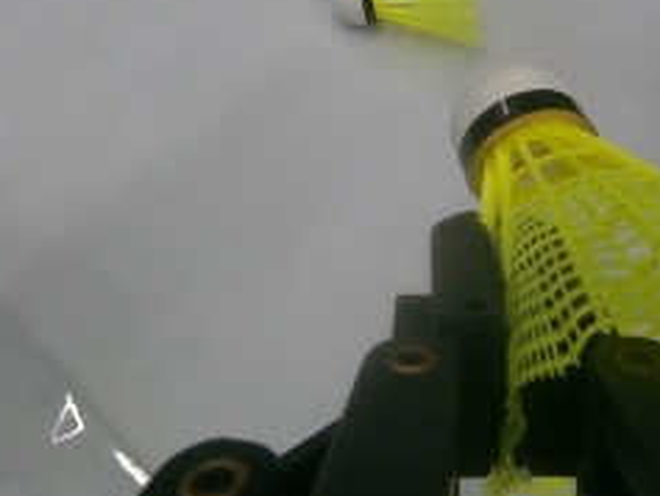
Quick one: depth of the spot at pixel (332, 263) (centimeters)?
29.4 centimeters
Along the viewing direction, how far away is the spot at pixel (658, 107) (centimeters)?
34.5 centimeters
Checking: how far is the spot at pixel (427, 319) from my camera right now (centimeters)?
8.9 centimeters
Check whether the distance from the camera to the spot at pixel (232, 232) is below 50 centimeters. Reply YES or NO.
YES
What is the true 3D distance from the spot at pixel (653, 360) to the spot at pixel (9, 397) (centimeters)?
25.7 centimeters
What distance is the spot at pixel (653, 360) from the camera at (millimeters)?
68 millimeters
